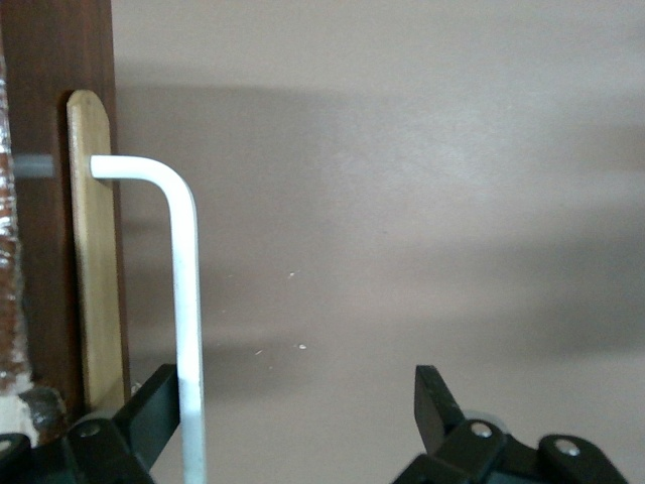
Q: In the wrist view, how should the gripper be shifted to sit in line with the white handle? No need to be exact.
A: Adjust 63 mm to the left and 91 mm up.
